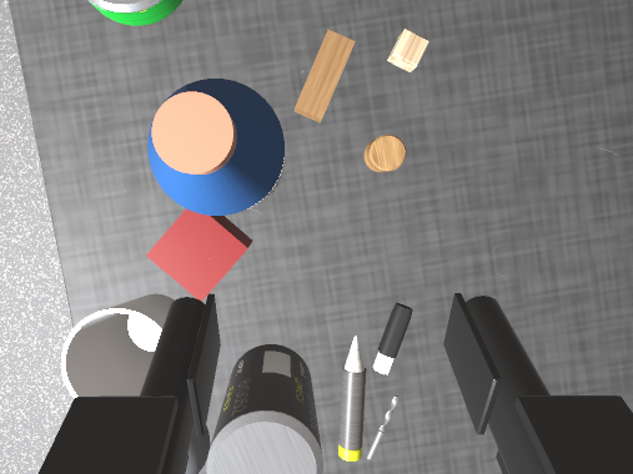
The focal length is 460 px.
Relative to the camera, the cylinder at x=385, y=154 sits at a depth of 0.343 meters.
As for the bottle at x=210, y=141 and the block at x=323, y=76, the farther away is the block.
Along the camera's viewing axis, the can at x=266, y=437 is 0.261 meters out.
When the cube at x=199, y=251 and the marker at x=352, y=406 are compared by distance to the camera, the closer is the cube.
